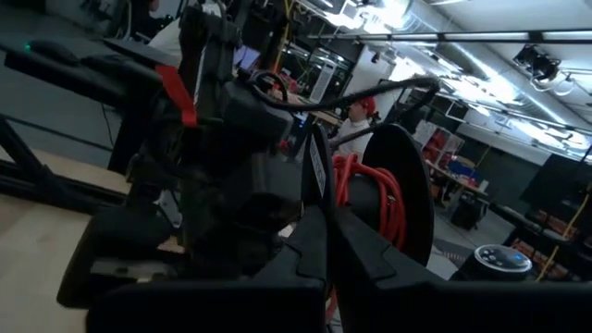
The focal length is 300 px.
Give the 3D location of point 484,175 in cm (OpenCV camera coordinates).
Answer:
(327.1, 12.5, 526.0)

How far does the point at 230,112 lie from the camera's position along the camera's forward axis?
0.23 meters

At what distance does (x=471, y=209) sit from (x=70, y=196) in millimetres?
5730

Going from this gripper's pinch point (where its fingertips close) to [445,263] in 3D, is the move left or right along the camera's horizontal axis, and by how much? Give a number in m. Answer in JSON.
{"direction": "right", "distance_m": 1.684}

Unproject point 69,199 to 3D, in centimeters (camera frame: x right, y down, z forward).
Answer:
(-41.1, 5.6, 53.4)

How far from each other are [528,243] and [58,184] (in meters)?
2.79

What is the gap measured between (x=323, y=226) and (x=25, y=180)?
66.3 cm

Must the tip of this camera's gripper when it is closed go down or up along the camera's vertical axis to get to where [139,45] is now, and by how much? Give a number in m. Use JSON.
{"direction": "up", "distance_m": 0.440}

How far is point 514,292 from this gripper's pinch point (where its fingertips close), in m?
0.08

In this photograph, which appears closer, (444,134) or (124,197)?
(124,197)

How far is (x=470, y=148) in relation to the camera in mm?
5422

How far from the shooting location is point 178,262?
0.20 metres

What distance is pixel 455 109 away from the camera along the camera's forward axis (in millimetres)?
5499

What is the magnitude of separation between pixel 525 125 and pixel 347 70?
10.496ft

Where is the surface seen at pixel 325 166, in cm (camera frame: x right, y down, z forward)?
(1.0, -0.1, 11.1)

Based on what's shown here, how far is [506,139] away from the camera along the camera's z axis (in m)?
5.19

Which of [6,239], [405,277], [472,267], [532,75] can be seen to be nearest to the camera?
[405,277]

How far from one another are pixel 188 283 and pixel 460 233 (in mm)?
5598

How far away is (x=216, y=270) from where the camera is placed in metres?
0.19

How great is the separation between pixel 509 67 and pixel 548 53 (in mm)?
518

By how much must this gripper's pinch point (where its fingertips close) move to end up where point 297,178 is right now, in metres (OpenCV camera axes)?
(-0.011, -0.012, 0.104)

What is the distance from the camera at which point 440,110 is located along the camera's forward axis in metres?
5.57

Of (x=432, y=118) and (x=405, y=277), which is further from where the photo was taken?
(x=432, y=118)

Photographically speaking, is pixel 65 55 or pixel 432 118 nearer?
pixel 65 55

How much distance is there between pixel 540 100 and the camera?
471.8 cm

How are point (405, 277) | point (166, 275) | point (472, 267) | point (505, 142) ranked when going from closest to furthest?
point (405, 277) → point (166, 275) → point (472, 267) → point (505, 142)

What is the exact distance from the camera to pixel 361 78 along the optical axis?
18.105ft
